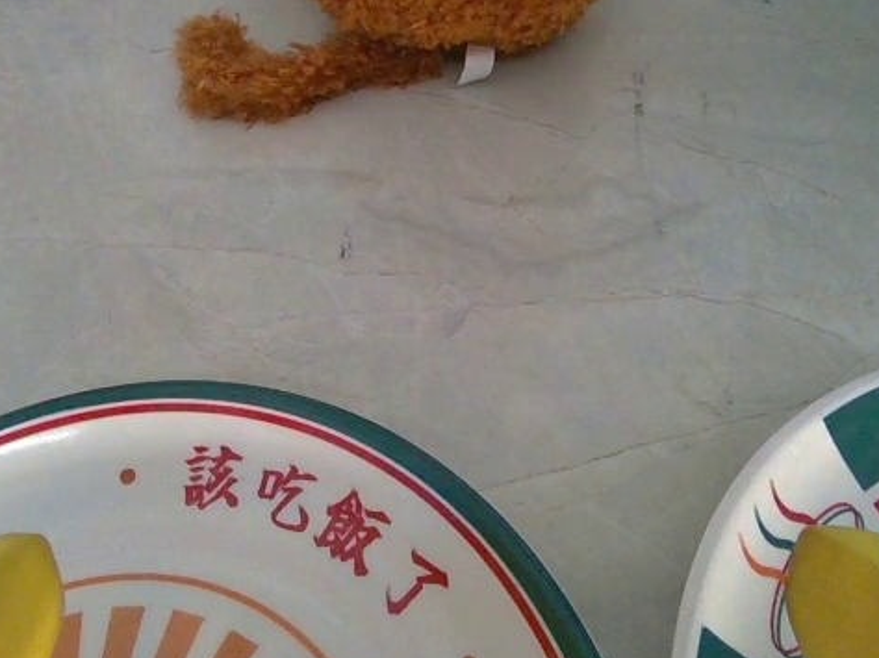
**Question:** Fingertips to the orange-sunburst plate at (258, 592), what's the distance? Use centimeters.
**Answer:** 6.9 cm.

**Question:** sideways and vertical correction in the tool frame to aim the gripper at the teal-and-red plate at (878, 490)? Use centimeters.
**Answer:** Go 9.4 cm to the right and 2.7 cm down.

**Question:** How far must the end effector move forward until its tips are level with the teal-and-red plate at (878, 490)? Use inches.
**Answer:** 1.8 in from the fingertips.

